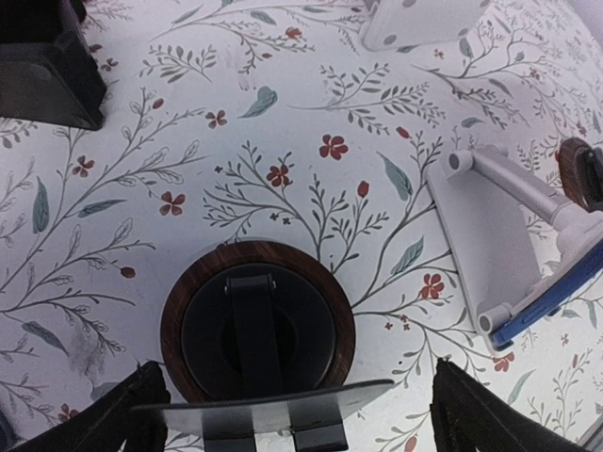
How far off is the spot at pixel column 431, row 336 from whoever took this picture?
Approx. 15.8 cm
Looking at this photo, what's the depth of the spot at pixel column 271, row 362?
Approx. 12.1 cm
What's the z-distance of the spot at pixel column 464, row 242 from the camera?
Approx. 17.1 cm
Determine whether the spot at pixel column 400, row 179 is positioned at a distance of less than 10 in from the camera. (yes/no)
Yes
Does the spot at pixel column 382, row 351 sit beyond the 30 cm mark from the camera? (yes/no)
No
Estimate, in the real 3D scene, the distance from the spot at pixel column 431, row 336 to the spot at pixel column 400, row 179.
Approx. 9.1 cm
